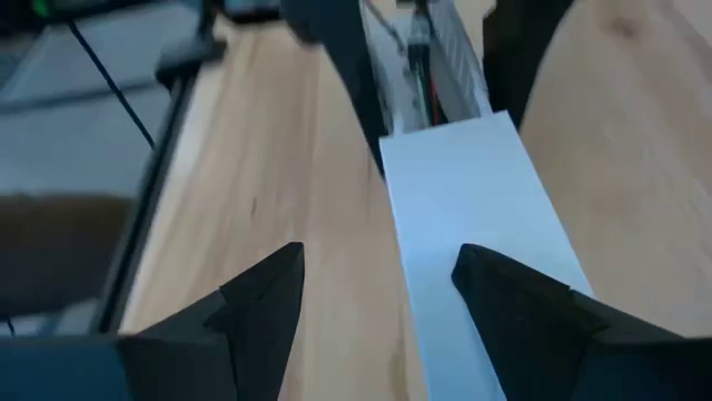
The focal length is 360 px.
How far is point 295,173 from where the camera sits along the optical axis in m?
0.192

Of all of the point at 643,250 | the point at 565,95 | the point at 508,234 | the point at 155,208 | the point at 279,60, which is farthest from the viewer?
the point at 279,60

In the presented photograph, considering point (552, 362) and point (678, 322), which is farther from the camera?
point (678, 322)

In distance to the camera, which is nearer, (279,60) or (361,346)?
(361,346)

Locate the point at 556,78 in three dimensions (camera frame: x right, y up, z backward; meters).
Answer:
(0.103, 0.063, -0.184)

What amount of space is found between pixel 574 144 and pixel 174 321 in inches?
6.79

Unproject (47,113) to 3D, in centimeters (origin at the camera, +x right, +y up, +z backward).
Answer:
(-118.3, 33.7, -138.2)

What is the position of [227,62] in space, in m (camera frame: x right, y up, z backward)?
(-0.090, 0.097, -0.256)

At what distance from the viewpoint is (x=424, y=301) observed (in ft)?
0.339

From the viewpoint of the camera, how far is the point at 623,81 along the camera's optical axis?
0.174 meters

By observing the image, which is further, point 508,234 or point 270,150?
point 270,150

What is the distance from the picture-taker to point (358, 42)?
0.420ft

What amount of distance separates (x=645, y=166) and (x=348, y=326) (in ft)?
0.463

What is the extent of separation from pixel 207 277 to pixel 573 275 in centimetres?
15.0

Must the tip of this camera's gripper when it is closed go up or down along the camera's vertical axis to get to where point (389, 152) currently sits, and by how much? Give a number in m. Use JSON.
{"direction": "up", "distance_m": 0.036}

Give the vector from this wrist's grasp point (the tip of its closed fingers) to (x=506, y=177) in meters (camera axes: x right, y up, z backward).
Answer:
(0.038, 0.026, -0.006)

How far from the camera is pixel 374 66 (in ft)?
0.439

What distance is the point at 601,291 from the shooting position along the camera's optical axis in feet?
0.433

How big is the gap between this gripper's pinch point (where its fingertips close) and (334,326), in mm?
54

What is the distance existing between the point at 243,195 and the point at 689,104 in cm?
21.5

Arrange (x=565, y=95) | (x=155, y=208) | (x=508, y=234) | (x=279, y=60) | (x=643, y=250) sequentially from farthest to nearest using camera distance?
(x=279, y=60)
(x=155, y=208)
(x=565, y=95)
(x=643, y=250)
(x=508, y=234)

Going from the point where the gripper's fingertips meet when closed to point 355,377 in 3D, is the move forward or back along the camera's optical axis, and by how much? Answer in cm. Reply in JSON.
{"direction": "forward", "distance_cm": 2.7}

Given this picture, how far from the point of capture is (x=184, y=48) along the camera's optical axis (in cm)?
27.4

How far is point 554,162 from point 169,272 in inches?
7.44

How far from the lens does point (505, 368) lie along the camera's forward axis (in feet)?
0.275

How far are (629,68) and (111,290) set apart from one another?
0.919 feet

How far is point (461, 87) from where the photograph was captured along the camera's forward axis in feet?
0.436
